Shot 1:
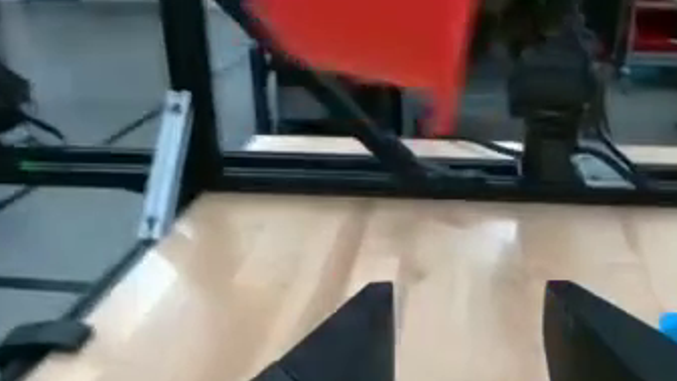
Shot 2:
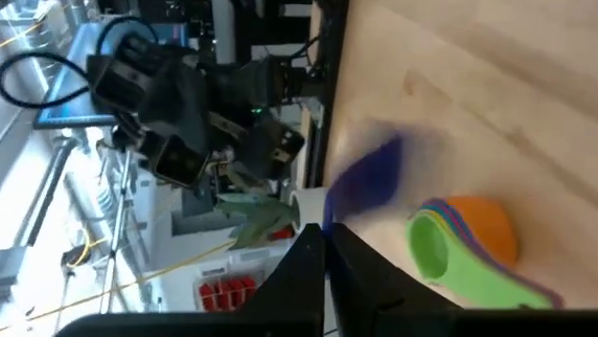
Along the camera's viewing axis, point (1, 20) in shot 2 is 362.9cm out.
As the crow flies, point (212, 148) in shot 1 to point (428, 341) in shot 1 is 33.6cm.
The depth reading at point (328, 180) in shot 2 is 75.2cm.
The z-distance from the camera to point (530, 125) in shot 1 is 61.5cm.
